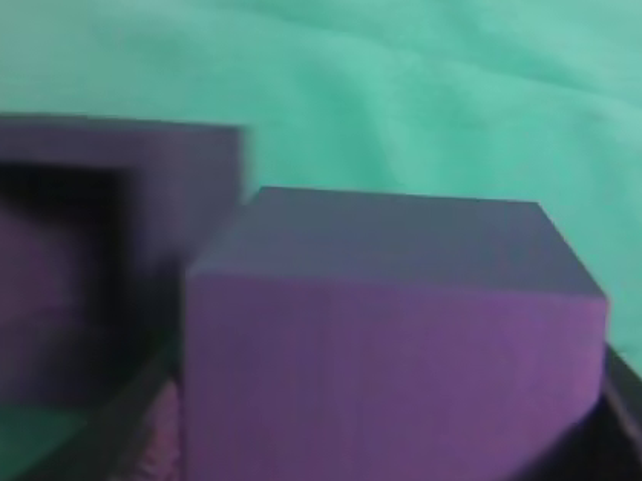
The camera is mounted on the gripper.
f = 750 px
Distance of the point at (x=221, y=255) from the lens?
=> 4.1 inches
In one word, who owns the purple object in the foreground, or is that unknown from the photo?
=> Unknown
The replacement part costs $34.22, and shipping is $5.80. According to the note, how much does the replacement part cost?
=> The replacement part costs $34.22.
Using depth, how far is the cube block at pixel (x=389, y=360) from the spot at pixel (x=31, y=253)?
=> 7.1 inches
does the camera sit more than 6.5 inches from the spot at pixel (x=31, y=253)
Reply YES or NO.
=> YES
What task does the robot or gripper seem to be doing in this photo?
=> It seems to be handling a purple block near a hollow, dark purple object.
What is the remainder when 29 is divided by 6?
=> The remainder is 5
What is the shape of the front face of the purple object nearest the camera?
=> The front face looks roughly rectangular.
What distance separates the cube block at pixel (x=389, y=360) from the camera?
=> 3.9 inches
